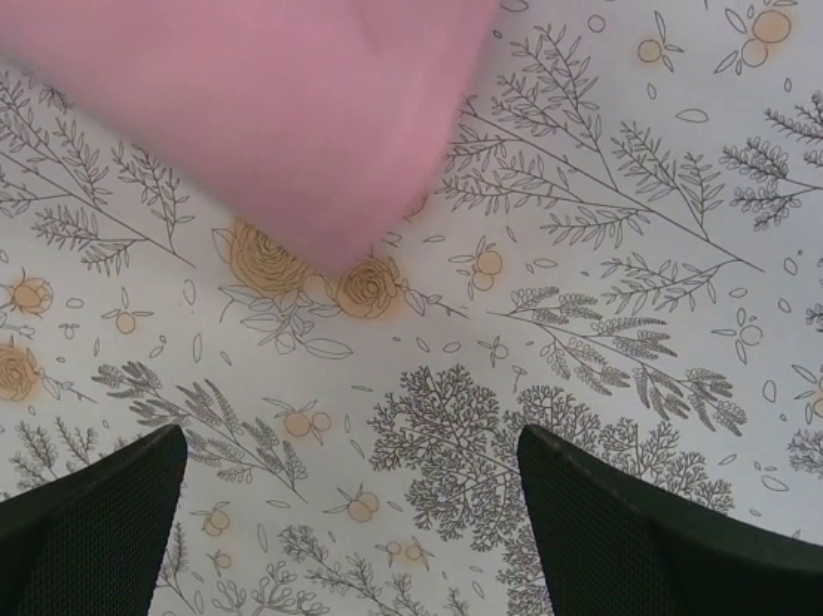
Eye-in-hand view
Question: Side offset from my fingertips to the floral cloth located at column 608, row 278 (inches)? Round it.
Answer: Looks like 4 in right.

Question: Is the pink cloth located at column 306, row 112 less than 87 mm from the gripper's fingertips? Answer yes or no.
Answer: No

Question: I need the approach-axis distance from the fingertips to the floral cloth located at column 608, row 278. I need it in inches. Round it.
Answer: 4 in.

